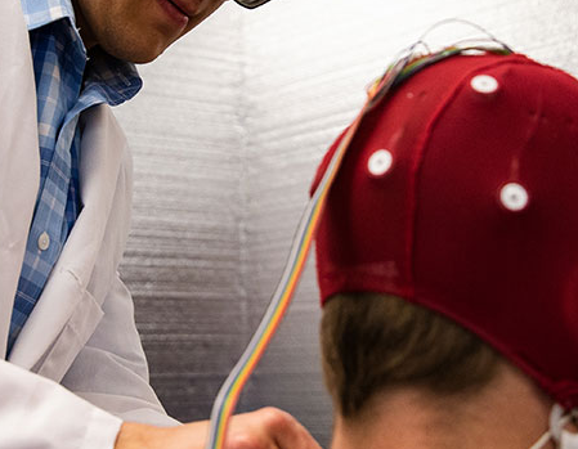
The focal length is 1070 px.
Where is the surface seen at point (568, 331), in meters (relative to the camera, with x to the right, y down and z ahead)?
(0.18, 0.07, 0.67)

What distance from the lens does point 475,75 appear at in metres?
0.72

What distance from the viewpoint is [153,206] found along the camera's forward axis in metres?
2.35

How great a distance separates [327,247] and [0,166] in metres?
0.52

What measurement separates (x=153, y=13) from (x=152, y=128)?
1.08 metres

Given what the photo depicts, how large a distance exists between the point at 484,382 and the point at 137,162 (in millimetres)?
1721

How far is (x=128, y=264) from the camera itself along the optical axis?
90.8 inches

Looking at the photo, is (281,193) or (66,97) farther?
(281,193)

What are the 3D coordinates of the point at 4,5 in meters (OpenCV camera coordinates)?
(-0.32, -0.25, 1.22)

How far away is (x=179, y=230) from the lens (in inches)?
94.1

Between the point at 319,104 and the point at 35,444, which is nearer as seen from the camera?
the point at 35,444

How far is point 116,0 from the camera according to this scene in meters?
1.28

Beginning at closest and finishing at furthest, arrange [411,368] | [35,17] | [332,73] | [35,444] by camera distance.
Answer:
[411,368] < [35,444] < [35,17] < [332,73]

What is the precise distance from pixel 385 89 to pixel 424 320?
173 millimetres

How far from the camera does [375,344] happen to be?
2.33 feet

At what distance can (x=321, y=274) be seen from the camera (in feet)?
2.55

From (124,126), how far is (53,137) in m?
1.02

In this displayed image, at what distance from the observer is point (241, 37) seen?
255 cm

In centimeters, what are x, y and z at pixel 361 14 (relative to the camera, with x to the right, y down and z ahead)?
(15, -45, 229)

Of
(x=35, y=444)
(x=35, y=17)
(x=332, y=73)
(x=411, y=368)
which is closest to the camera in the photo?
(x=411, y=368)

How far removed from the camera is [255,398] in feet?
7.90

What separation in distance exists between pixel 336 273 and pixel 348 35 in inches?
64.0
